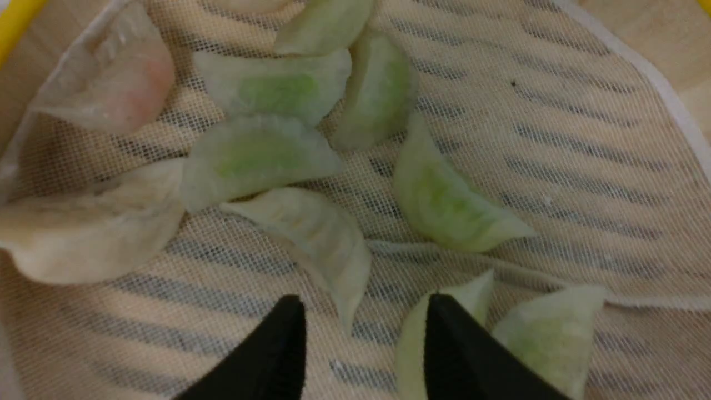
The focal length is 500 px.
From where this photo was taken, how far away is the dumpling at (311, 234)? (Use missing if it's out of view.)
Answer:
16.2 centimetres
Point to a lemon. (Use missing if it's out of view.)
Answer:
missing
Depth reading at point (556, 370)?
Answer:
15.9 centimetres
